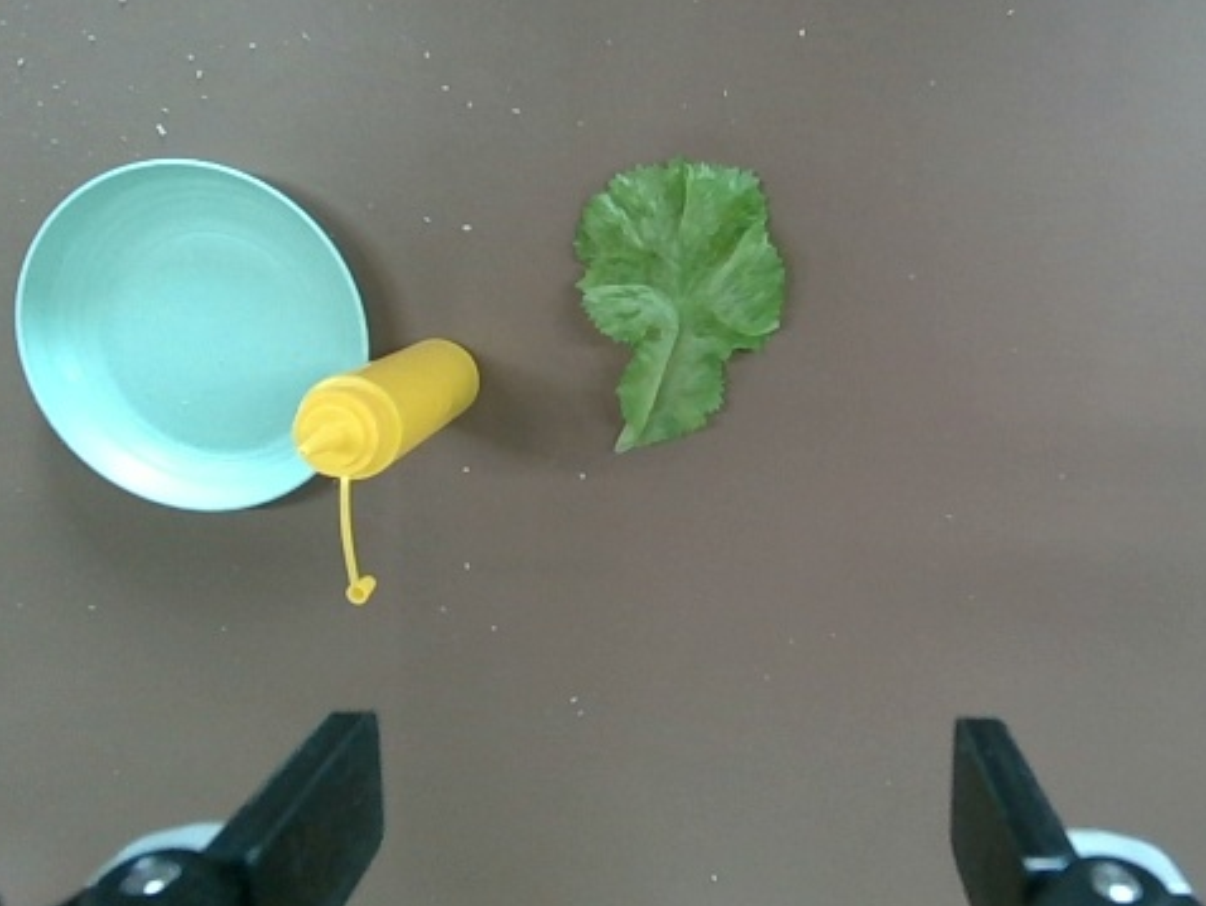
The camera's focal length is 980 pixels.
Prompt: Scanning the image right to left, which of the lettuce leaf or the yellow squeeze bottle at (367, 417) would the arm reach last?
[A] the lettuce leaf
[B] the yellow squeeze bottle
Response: [B]

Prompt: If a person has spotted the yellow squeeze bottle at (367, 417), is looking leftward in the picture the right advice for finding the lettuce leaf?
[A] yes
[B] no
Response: [B]

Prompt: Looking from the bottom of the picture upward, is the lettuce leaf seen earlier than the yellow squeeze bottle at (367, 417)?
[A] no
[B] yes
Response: [A]

